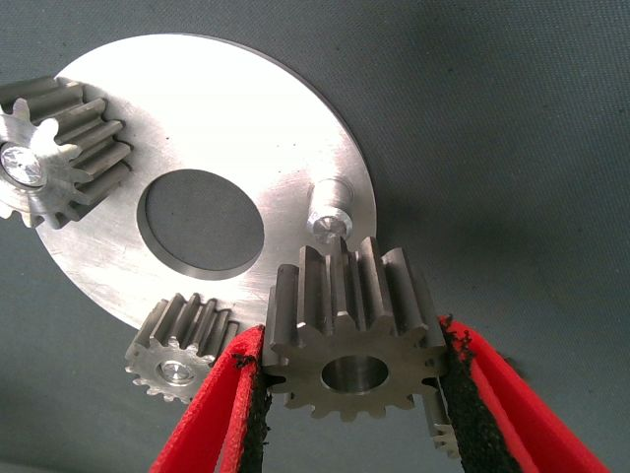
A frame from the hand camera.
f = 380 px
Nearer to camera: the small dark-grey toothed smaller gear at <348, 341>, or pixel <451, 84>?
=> The small dark-grey toothed smaller gear at <348, 341>
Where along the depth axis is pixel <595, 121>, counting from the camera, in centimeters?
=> 13 cm
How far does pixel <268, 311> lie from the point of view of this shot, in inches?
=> 3 in
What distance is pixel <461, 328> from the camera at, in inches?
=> 3 in
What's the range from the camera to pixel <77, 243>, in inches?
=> 6 in
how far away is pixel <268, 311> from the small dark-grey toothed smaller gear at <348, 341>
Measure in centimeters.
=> 2 cm
